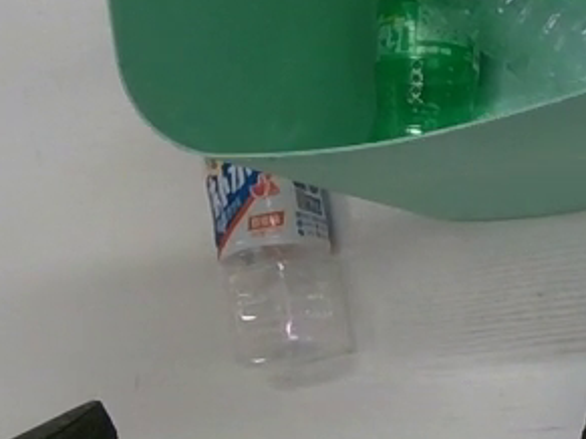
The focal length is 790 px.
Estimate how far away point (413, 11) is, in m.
0.457
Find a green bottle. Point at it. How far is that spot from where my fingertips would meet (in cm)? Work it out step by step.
Where the fingertips would meet: at (343, 420), depth ≈ 14.9 cm
Green bottle: at (427, 53), depth ≈ 45.4 cm
Ahead = object depth − fingertip depth = 45.4 − 14.9 = 30.5 cm
Right of the fingertips ≈ 3.6 cm
Down from the fingertips ≈ -17.8 cm
Straight-line distance = √(ahead² + right² + down²) = √(30.5² + 3.6² + (-17.8)²) = 35.5 cm
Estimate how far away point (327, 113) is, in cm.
41.7
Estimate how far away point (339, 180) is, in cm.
28.4
